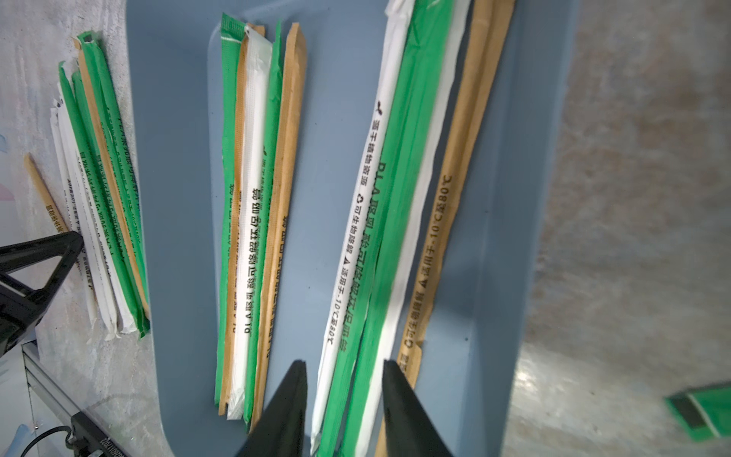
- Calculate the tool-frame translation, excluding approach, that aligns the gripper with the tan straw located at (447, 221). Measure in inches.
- 1.6 in to the right, then 1.6 in up
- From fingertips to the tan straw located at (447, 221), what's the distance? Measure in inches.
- 2.7 in
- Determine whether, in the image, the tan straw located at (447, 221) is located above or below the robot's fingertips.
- above
